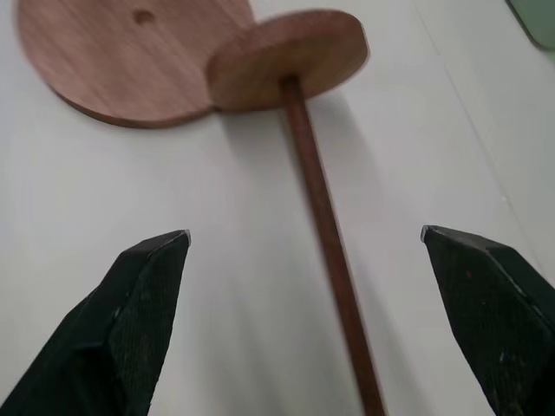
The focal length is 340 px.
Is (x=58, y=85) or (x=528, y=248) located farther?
(x=528, y=248)

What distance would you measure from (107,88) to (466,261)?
207mm

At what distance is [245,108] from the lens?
8.59 inches

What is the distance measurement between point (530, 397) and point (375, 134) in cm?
21.5

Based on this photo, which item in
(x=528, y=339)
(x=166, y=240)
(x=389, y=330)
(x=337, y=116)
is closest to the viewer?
(x=528, y=339)

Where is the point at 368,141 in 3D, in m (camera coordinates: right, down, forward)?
(0.070, -0.048, 0.250)

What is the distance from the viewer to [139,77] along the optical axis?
0.21 metres

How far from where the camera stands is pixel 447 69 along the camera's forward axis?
0.967 feet

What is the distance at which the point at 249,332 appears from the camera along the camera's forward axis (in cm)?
19.7

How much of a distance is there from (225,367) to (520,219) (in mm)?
256

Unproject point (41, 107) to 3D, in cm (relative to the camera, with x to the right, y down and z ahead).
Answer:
(-13.7, -6.0, 20.1)

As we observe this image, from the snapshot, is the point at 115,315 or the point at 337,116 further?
the point at 337,116

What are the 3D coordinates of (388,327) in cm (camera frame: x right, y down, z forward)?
(6.6, 6.8, 19.4)

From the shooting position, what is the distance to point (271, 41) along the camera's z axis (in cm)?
14.8

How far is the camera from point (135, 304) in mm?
65

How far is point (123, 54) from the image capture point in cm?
21.0

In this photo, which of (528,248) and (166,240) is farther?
(528,248)

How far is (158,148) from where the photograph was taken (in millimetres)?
212

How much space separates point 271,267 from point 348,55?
127 mm

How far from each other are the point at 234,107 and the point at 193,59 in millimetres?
43

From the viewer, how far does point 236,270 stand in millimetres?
204

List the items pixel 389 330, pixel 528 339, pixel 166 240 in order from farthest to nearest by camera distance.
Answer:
pixel 389 330 > pixel 166 240 > pixel 528 339
